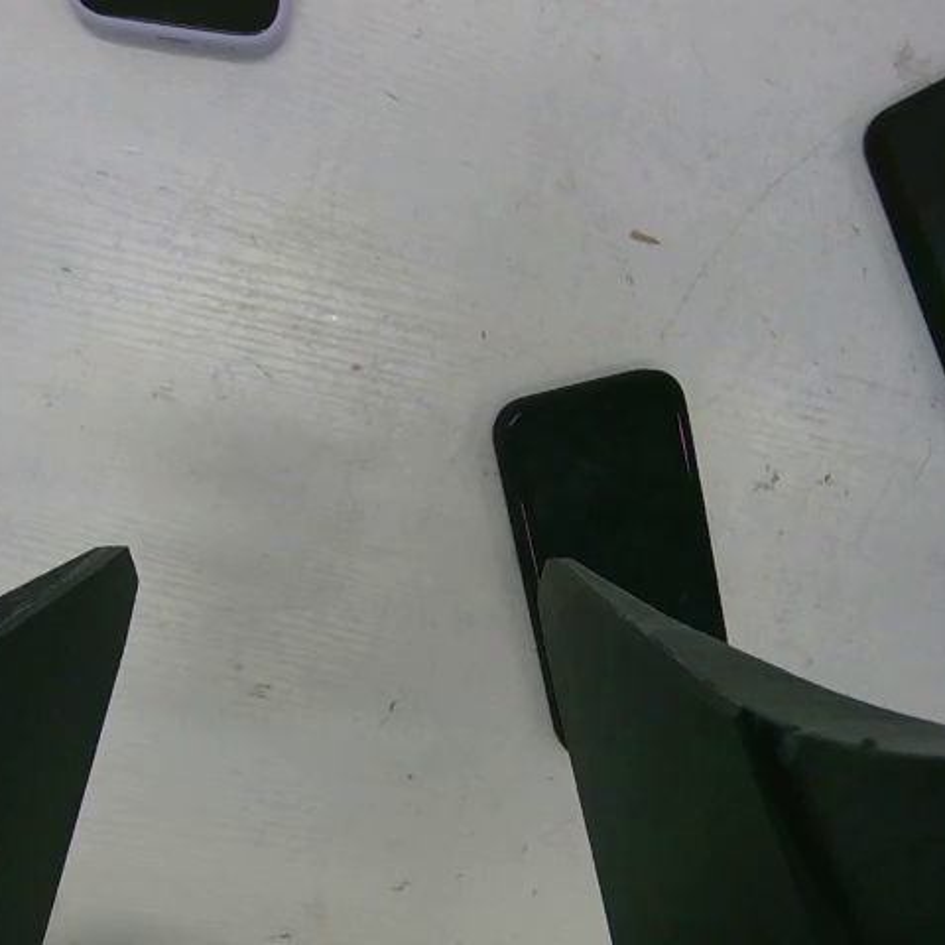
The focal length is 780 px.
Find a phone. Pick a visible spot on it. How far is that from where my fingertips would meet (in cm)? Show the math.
Where the fingertips would meet: pixel (334, 570), depth ≈ 14.9 cm
Phone: pixel (597, 457), depth ≈ 29.9 cm
Ahead = object depth − fingertip depth = 29.9 − 14.9 = 15.0 cm
Right of the fingertips ≈ 9.7 cm
Down from the fingertips ≈ -2.6 cm
Total distance = √(ahead² + right² + down²) = √(15.0² + 9.7² + (-2.6)²) = 18.1 cm
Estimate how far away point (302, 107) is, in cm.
27.9
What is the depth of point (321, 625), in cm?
30.2
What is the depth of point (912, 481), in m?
0.326
